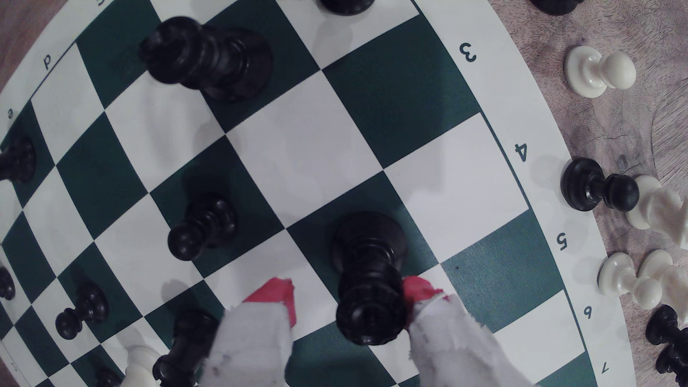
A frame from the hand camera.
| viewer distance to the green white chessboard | 14.3 cm |
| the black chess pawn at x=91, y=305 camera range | 14.5 cm |
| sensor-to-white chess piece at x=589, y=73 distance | 12.2 cm |
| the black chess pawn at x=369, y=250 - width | 1.6 cm |
